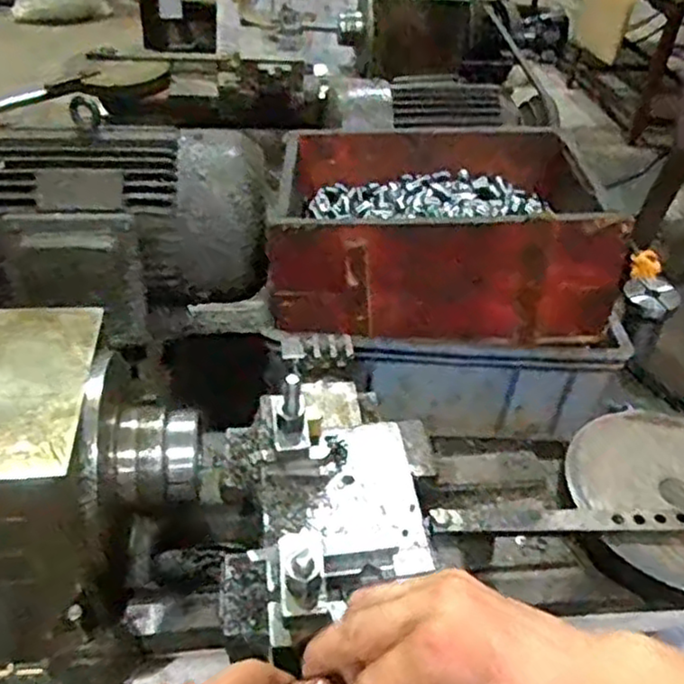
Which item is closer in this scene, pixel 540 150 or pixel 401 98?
pixel 540 150

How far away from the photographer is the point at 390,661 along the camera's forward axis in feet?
0.87

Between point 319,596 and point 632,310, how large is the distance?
26.60 inches

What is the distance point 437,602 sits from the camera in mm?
268

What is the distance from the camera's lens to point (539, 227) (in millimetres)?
679

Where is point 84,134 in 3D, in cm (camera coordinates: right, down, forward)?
(-26.9, -21.7, 73.5)

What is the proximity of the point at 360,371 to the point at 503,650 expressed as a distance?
0.51 m

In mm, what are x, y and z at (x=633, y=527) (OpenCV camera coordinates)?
(235, 150, 570)

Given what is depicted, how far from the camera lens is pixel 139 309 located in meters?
0.69

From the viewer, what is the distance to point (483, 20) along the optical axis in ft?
4.31

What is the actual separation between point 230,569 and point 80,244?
1.067ft

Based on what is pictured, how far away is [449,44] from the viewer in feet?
4.37

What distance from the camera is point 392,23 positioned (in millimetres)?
1309

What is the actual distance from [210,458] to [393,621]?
35.4cm

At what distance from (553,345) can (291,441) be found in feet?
1.21

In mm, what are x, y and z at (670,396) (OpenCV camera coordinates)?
(430, 72, 924)

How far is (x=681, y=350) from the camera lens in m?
2.02

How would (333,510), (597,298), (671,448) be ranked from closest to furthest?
(333,510) < (671,448) < (597,298)

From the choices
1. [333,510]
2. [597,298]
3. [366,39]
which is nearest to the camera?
[333,510]

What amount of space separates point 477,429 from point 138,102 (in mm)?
889

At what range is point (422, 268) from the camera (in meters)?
0.71

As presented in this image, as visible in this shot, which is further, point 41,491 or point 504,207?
point 504,207

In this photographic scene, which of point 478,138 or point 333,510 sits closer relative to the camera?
point 333,510
